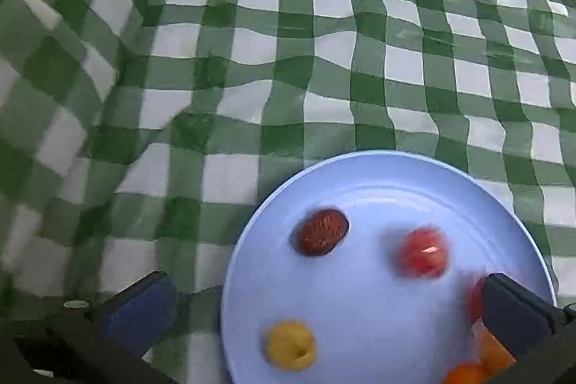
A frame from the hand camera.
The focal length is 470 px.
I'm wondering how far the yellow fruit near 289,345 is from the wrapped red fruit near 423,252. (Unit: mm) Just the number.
91
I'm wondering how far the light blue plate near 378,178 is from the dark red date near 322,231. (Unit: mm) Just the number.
52
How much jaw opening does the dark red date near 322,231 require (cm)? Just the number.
2.3
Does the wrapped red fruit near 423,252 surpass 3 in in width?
no
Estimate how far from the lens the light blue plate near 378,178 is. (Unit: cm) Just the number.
28.5
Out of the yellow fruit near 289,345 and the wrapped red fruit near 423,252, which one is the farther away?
wrapped red fruit
